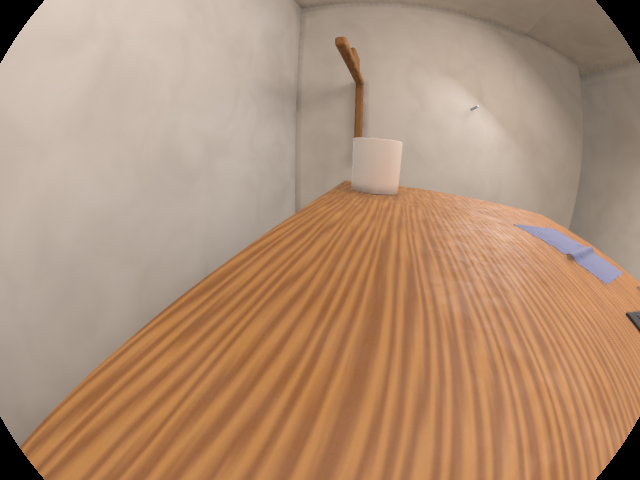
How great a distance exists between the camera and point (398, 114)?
169.6 centimetres

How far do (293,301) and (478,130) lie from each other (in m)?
2.252

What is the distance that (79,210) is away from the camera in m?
0.420

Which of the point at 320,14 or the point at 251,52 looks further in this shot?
the point at 320,14

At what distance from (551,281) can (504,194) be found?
81.28 inches

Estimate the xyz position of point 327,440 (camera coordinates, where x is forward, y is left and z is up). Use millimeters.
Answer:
(92, -4, -118)

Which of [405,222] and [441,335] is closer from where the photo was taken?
[441,335]

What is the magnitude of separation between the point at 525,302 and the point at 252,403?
32.8cm

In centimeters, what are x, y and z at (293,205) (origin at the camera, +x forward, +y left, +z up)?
(229.7, 28.0, 36.5)

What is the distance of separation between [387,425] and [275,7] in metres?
2.336

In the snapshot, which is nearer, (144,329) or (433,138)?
(144,329)

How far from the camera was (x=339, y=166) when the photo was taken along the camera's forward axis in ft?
6.721

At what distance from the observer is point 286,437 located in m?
0.092

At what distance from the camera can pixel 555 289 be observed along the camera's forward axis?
0.205 meters

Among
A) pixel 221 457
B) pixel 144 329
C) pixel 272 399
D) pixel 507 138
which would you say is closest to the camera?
pixel 221 457

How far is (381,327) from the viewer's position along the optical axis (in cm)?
18.5

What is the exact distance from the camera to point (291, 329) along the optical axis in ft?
0.597

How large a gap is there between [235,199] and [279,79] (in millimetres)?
1137

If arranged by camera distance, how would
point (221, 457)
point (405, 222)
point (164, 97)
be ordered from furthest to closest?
point (164, 97)
point (405, 222)
point (221, 457)

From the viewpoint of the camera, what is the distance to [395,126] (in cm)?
174.9

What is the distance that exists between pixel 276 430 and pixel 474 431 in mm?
130

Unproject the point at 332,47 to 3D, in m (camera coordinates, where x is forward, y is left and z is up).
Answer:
(1.578, -0.123, 1.889)

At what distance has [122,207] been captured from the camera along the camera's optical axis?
0.605m
